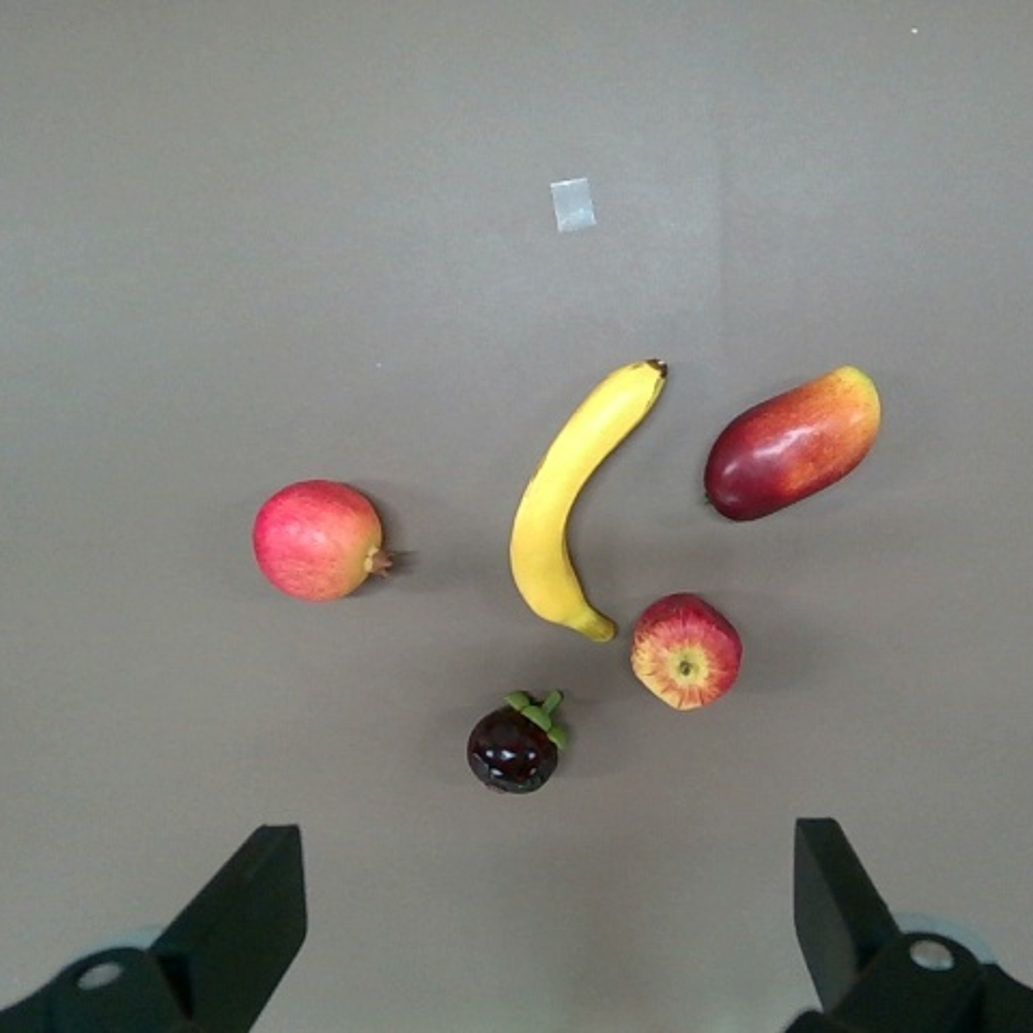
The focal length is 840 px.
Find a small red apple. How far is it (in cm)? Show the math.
Position in the image: (689, 651)
Edges: (645, 611), (725, 692)
Span in pixels = √((725 - 645)² + (692 - 611)²) = 114 px
Real span ≈ 7.2 cm
Distance from the camera = focal length · real span / span in pixels = 840 · 7.2 / 114 = 53.1 cm
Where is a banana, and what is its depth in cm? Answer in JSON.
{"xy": [623, 399], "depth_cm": 51.3}
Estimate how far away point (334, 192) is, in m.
0.529
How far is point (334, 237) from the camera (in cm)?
53.5
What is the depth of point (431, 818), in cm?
61.8
